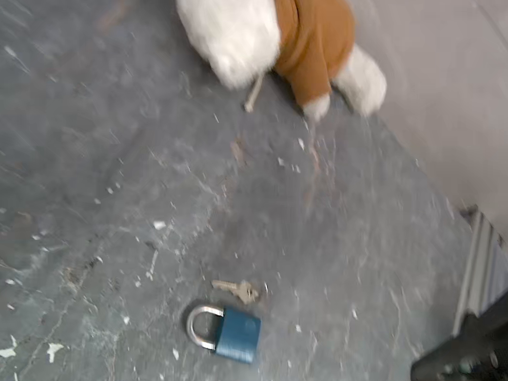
the padlock @ (235, 342) camera distance	0.27 m
real length of the padlock @ (235, 342)	0.06 m
the key @ (242, 289) depth	0.31 m
